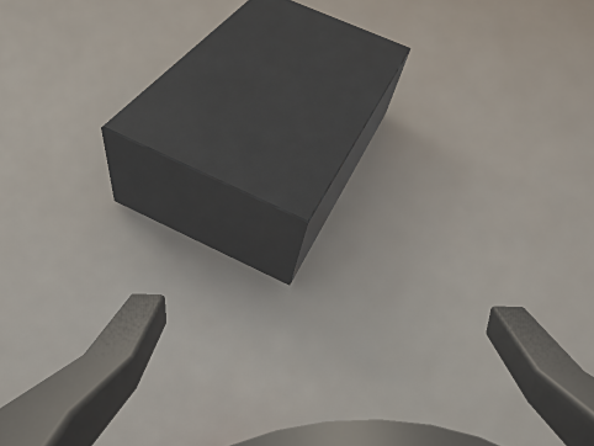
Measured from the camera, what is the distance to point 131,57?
358mm

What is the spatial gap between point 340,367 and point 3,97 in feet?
0.85

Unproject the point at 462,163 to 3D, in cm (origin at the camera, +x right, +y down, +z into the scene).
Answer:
(11.3, -4.1, 34.7)

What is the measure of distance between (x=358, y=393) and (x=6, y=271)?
177mm

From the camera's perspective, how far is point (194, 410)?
21.5cm

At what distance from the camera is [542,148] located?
1.224ft

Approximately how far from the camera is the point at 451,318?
0.876 ft

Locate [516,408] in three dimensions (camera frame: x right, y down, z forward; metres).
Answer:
(0.106, 0.090, 0.241)

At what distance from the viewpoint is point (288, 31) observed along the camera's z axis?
312 mm

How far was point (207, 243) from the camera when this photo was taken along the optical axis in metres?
0.27

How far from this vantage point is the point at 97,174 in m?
0.29

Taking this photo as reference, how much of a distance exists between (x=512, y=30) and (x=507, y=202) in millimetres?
232

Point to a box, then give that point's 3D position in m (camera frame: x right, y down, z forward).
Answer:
(255,131), at (-0.020, -0.045, 0.252)

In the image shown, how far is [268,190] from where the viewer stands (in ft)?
0.75
